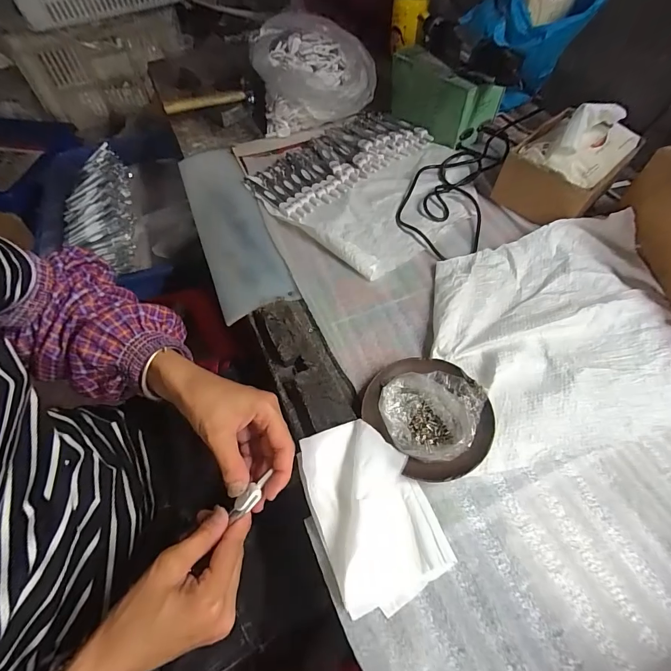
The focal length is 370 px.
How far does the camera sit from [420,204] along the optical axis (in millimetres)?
520

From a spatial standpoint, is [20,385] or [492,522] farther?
[492,522]

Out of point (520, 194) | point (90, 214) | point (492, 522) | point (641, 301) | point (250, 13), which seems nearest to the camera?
point (492, 522)

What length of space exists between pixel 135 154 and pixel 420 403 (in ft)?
2.818

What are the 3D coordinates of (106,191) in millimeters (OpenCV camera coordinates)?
(-441, -277, 714)

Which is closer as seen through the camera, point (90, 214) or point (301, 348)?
point (301, 348)

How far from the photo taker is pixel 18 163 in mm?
995

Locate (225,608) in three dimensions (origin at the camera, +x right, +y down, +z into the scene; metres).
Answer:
(-0.076, 0.190, 0.258)

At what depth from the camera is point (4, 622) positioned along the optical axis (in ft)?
0.832

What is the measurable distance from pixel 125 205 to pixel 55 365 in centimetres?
49.8

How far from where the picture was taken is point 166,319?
0.374 meters

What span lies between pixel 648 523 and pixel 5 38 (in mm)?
1547

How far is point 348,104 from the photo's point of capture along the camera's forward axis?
602 millimetres

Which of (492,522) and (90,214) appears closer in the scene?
(492,522)

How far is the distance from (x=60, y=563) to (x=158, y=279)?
415mm

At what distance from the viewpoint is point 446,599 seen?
0.280 m

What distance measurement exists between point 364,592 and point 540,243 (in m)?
0.422

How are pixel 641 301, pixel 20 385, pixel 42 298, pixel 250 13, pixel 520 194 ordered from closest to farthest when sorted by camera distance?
1. pixel 20 385
2. pixel 42 298
3. pixel 641 301
4. pixel 520 194
5. pixel 250 13

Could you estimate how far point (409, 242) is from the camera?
1.574ft

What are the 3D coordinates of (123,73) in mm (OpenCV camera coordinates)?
(-614, -758, 1074)

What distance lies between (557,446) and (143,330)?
1.294 feet

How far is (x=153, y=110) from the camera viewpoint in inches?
43.29

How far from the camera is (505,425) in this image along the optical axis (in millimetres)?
344
